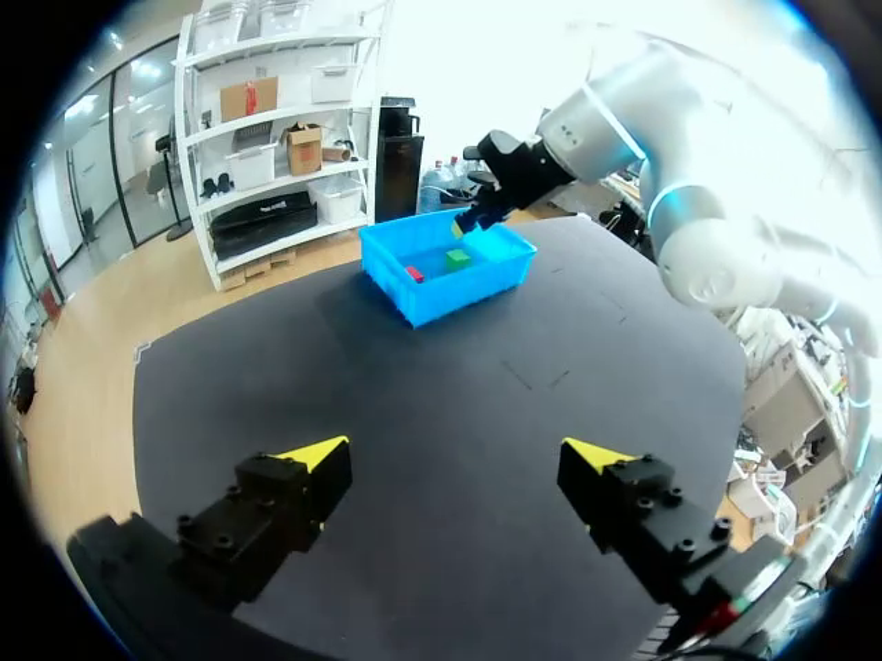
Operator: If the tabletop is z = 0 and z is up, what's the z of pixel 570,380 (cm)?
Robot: 0.0
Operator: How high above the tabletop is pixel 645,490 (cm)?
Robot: 20.6
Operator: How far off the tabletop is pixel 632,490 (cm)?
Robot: 20.5
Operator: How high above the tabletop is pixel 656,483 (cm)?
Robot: 20.7
